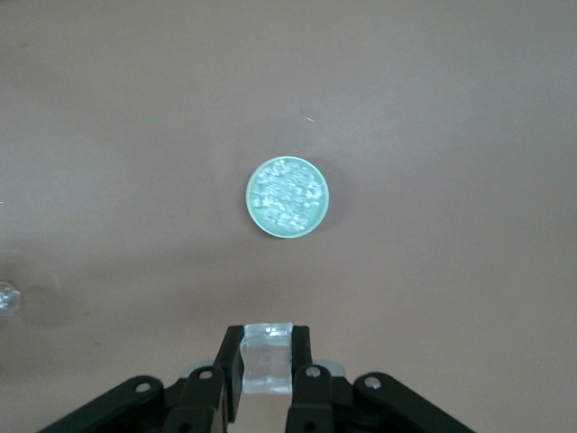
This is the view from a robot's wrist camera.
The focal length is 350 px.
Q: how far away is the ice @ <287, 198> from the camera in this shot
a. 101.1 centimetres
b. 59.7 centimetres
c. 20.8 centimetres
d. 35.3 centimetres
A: b
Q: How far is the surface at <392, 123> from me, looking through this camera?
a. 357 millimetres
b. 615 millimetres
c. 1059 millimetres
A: b
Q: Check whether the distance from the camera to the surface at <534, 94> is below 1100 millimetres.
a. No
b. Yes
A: b
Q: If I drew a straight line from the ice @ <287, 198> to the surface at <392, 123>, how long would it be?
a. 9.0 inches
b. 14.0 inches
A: a
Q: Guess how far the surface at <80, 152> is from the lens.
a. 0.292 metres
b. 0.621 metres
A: b
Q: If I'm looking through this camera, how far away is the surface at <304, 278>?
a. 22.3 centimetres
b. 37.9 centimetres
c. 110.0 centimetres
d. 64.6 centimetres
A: d
